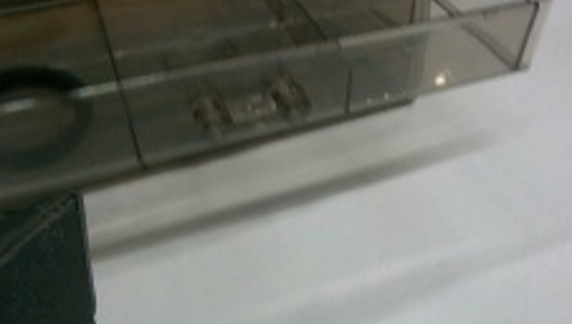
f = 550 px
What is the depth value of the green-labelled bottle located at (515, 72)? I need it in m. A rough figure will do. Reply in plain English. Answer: I'd need a view that shows the green-labelled bottle, and this one doesn't.
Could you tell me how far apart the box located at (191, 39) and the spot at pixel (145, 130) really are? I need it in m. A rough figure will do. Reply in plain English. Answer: Best guess: 0.08m.
